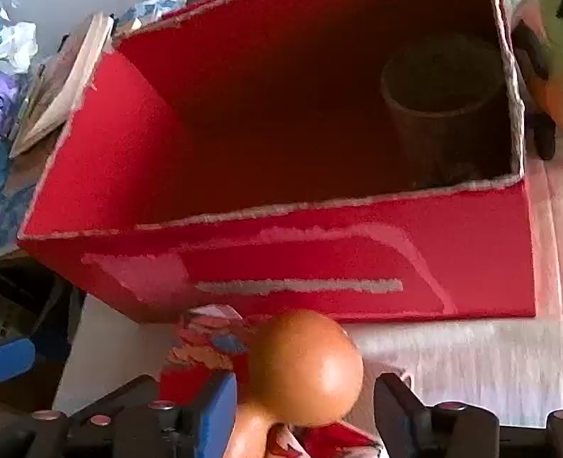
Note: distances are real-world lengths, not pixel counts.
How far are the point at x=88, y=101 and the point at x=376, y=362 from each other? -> 0.27 metres
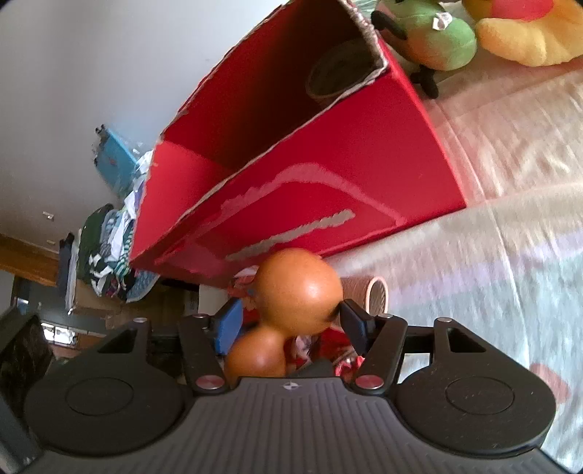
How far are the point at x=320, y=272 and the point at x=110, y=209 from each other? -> 0.87 metres
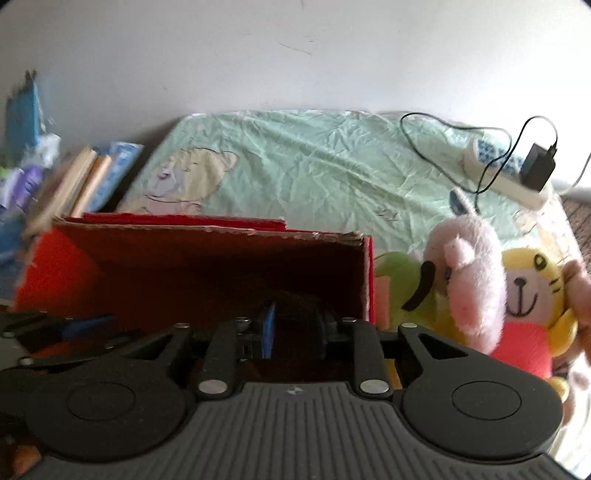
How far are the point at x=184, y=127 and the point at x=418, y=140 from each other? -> 0.44 metres
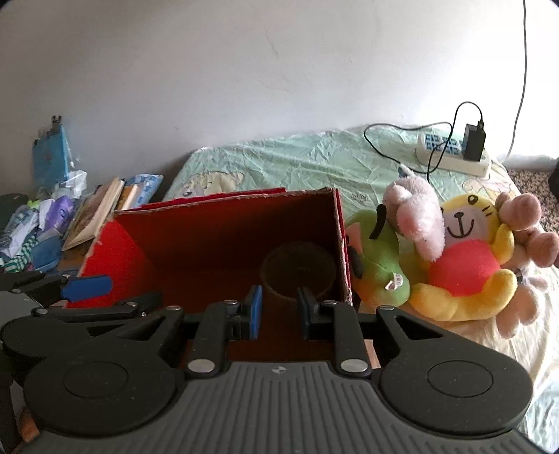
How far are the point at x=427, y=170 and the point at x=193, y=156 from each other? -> 0.56 metres
